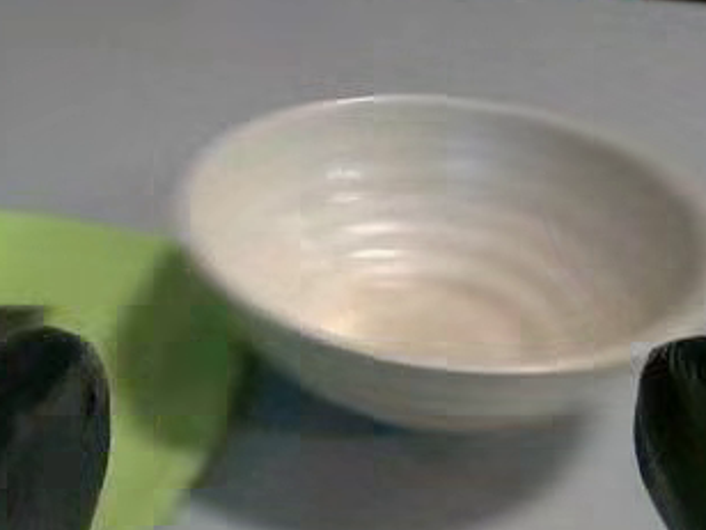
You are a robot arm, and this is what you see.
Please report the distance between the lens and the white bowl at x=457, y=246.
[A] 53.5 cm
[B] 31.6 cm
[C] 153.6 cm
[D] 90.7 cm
[B] 31.6 cm
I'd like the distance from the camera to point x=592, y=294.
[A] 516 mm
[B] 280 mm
[B] 280 mm
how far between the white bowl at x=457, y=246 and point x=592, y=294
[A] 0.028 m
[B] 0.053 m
[B] 0.053 m
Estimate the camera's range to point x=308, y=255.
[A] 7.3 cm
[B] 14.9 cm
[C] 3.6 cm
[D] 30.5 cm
[D] 30.5 cm
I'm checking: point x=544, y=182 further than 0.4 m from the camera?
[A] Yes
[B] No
[B] No
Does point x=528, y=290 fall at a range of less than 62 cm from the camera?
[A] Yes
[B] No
[A] Yes
